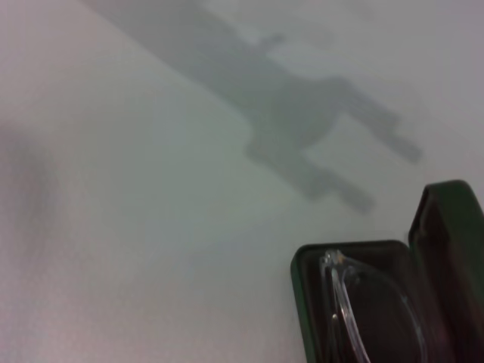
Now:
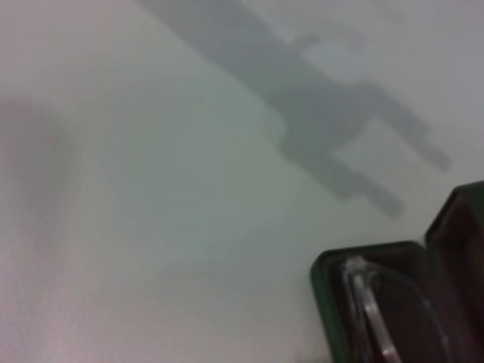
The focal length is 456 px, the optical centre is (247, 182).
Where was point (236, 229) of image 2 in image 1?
[217, 238]
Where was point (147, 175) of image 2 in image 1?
[127, 189]
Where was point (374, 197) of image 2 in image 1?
[358, 196]
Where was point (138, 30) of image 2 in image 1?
[114, 42]
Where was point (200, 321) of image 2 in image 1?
[183, 333]
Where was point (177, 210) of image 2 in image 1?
[157, 223]
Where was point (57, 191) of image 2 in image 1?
[37, 212]
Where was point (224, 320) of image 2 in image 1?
[207, 331]
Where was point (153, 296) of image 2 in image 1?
[134, 311]
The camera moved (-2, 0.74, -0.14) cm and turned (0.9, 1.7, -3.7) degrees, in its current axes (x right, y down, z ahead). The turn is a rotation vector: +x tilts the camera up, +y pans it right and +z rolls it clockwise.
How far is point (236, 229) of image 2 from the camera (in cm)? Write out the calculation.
In image 1: (217, 238)
Lens distortion: small
With the camera's turn undone = (217, 238) rotated by (-0.9, -1.7, 3.7) degrees = (200, 243)
Disparity in x = 200 - 236 = -36 px
Pixels from centre = 200 - 247 = -47 px
Depth = (focal length * move right - pixels from centre * move ahead) / disparity = (456 * (-2) - (-47) * (-0.14)) / (-36) = (-912 - 6.58) / (-36) = -918.58 / (-36) = 25.5 cm
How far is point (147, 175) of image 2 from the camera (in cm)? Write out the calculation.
In image 1: (127, 189)
Lens distortion: small
With the camera's turn undone = (127, 189) rotated by (-0.9, -1.7, 3.7) degrees = (112, 188)
Disparity in x = 112 - 147 = -35 px
Pixels from centre = 112 - 247 = -135 px
Depth = (focal length * move right - pixels from centre * move ahead) / disparity = (456 * (-2) - (-135) * (-0.14)) / (-35) = (-912 - 18.9) / (-35) = -930.9 / (-35) = 26.6 cm
